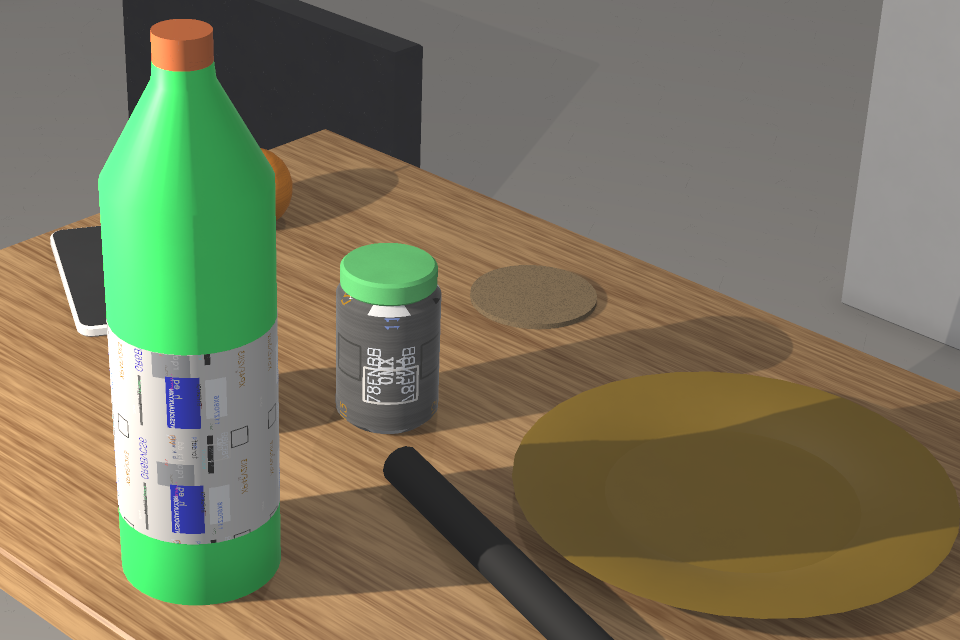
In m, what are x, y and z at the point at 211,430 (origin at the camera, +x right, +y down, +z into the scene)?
(-0.138, 0.057, 1.011)

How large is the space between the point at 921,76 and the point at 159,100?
209.5 cm

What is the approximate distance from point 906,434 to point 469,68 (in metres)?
2.809

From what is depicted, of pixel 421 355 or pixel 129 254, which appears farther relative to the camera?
pixel 421 355

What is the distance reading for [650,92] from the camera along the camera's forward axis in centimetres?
387.2

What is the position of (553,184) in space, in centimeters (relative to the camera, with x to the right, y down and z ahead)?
(13.0, -23.9, 347.4)

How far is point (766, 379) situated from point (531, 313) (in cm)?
17.9

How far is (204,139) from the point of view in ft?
3.127

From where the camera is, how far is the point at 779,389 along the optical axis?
4.136 feet

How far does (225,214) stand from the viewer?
37.71 inches

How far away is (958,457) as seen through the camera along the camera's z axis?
1222mm

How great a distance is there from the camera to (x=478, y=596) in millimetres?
1078

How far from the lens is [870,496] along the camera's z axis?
3.833 feet

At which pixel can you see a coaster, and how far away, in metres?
(533,297), 1.379 metres

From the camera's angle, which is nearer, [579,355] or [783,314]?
[579,355]

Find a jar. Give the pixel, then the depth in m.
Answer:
[388, 338], 1.182 m

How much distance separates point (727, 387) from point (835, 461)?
94 millimetres

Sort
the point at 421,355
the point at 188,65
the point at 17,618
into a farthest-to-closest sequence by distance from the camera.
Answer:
1. the point at 17,618
2. the point at 421,355
3. the point at 188,65

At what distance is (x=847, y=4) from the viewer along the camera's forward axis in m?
4.374
